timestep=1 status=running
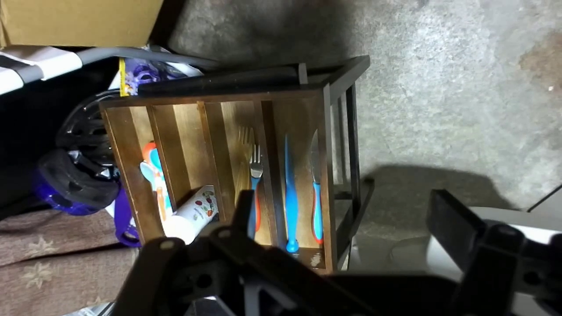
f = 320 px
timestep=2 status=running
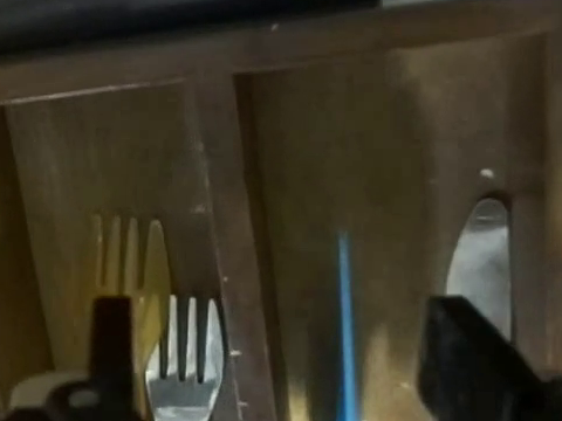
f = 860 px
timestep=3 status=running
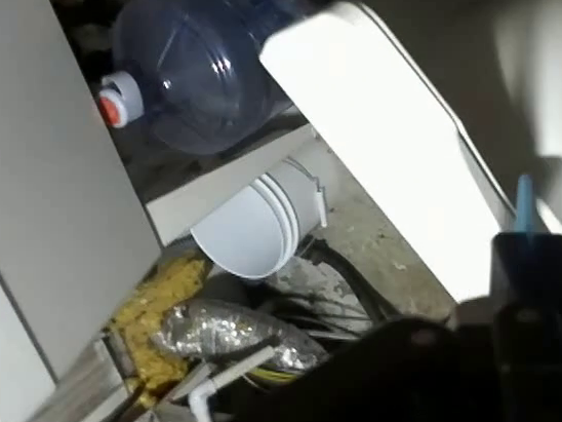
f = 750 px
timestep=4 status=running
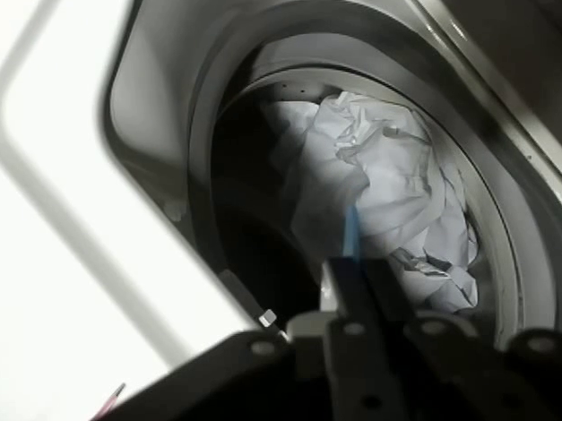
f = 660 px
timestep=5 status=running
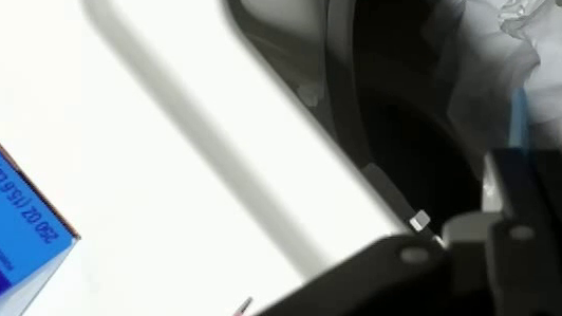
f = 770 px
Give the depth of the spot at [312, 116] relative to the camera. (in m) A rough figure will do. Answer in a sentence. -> The camera is 0.42 m from the spot at [312, 116].
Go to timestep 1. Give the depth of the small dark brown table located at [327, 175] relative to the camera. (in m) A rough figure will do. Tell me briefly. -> 0.38 m or so.
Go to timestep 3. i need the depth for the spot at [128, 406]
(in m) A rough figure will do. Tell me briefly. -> 1.80 m or so.
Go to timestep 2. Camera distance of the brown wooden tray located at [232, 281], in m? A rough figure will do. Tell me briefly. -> Around 0.19 m.
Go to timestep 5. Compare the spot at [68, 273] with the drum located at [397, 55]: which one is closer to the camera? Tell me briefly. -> Closer: the spot at [68, 273]
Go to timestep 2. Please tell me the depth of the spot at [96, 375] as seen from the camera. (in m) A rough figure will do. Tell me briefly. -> Estimated at 0.13 m.
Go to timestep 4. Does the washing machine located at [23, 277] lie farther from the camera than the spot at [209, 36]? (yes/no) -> no
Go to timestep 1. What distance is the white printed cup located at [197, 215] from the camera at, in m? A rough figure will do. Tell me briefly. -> Approximately 0.41 m.
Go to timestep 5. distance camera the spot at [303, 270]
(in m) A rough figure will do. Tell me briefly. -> Close to 0.41 m.
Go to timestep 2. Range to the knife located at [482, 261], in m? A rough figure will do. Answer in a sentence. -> The camera is 0.22 m from the knife located at [482, 261].
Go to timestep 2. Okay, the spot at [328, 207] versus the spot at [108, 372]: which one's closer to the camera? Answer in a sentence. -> I'd say the spot at [108, 372].
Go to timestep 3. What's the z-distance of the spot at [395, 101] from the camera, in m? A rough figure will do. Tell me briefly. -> About 0.34 m.
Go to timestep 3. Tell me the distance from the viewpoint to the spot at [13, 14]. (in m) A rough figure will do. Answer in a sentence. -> The depth is 0.99 m.
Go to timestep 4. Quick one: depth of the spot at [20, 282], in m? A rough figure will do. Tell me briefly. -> 0.42 m, roughly.
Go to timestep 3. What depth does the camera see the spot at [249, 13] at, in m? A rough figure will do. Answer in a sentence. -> I'd say 1.18 m.
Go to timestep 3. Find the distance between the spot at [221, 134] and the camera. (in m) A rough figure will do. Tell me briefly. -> About 1.22 m from the camera.
